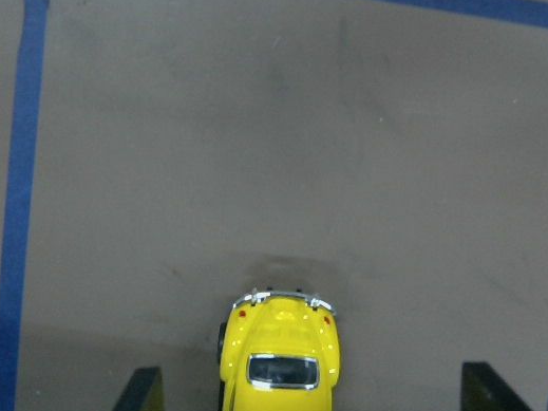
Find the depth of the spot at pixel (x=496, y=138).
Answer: 19.9 cm
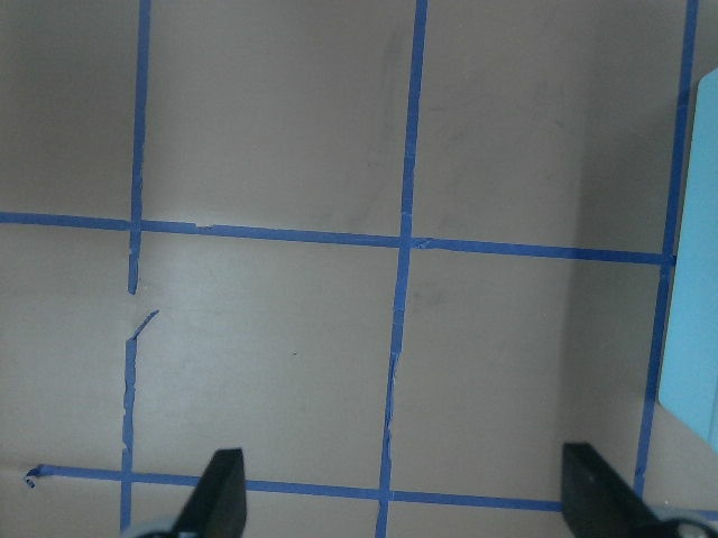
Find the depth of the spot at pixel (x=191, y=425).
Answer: 49.1 cm
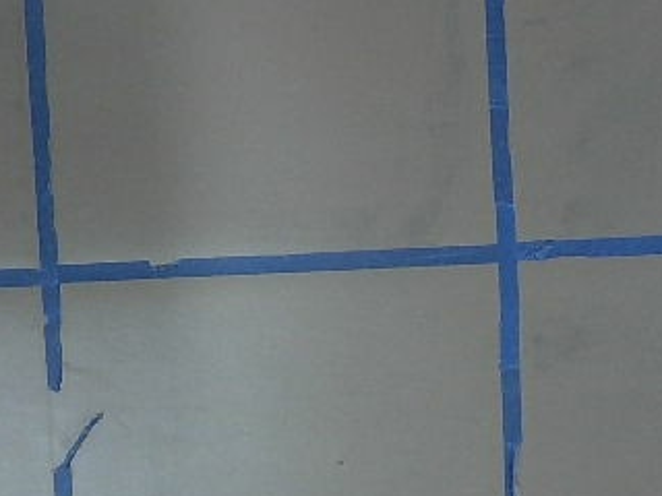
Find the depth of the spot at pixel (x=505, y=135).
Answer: 49.9 cm
